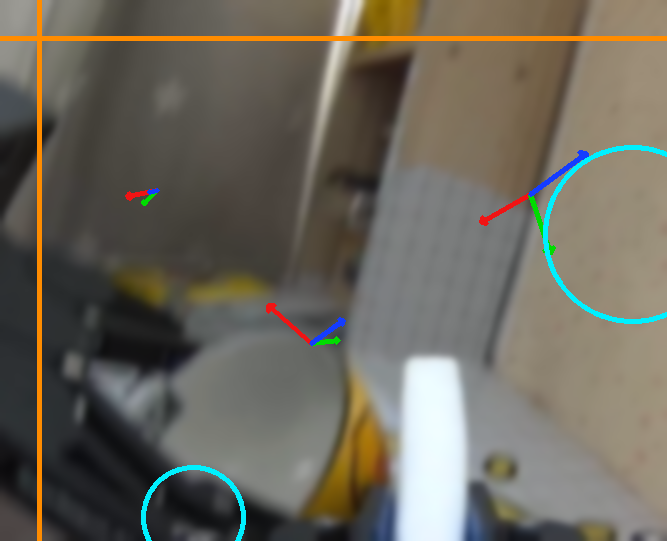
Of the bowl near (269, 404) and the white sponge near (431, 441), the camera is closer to the white sponge.
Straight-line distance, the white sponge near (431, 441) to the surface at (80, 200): 21.3 inches.
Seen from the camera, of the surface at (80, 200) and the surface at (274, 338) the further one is the surface at (80, 200).
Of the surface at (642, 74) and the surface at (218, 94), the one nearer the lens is the surface at (642, 74).
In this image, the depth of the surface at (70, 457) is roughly 5.6 inches.
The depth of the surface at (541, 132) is 18.1 inches.
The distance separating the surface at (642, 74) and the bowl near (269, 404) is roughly 13.5 inches.
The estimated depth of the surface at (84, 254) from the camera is 23.0 inches.
